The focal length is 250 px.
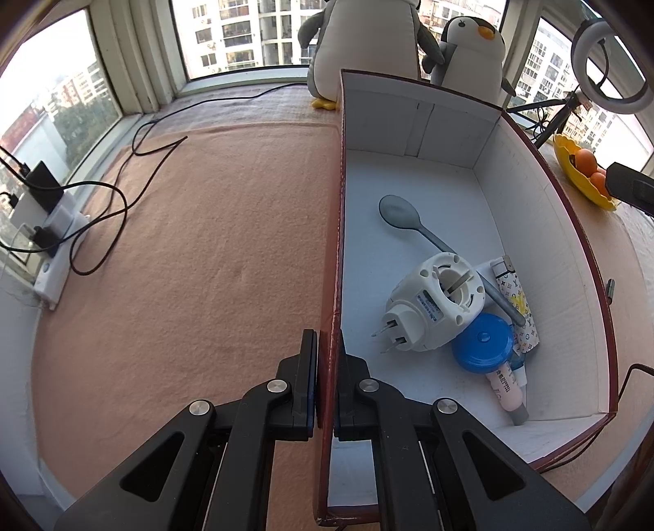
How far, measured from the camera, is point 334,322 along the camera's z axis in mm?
80

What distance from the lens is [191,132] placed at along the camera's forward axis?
0.30 m

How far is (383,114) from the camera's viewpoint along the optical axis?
0.22m

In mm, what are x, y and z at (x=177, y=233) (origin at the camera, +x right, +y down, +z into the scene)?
(-143, -38, 215)

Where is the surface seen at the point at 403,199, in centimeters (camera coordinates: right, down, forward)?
(7.7, -6.9, 22.4)

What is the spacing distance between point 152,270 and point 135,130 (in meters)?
0.36

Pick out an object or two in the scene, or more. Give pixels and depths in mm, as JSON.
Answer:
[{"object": "pale pink tube", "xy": [505, 388], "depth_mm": 138}, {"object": "round socket", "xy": [437, 304], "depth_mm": 134}, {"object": "white patterned lighter", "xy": [516, 302], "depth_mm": 154}, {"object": "grey plastic spoon", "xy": [399, 215], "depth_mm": 212}, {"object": "round blue lid-like disc", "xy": [482, 342], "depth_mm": 148}]

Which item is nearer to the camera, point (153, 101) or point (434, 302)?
point (434, 302)

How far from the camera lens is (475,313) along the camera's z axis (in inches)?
5.25

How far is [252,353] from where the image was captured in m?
0.17

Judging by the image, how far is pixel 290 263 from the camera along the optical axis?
0.663ft

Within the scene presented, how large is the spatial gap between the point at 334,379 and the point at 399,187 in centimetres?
22.3

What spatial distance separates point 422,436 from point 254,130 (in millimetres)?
357

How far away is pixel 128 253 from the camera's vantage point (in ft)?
0.67

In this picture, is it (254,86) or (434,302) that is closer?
(434,302)

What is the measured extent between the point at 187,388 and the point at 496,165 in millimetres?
369

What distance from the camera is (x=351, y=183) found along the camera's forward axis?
0.801 feet

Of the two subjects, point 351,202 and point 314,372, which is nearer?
point 314,372
